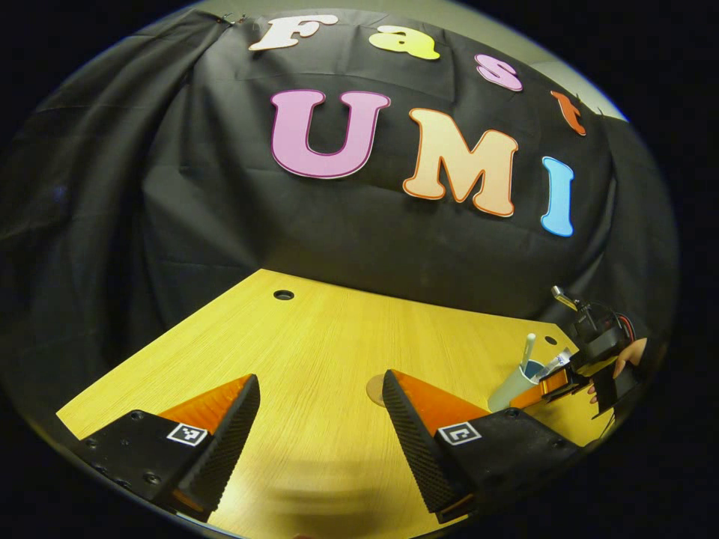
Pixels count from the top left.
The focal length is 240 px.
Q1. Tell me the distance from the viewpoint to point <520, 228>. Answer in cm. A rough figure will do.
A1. Maybe 62 centimetres.

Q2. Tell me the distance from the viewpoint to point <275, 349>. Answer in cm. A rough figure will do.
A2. Maybe 39 centimetres.

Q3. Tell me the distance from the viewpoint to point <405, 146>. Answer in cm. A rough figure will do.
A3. Maybe 56 centimetres.

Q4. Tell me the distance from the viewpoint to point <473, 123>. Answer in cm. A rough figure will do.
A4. Maybe 53 centimetres.

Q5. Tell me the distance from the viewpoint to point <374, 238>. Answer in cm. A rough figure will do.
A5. Maybe 66 centimetres.

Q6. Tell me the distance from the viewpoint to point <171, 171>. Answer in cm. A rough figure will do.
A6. Maybe 52 centimetres.

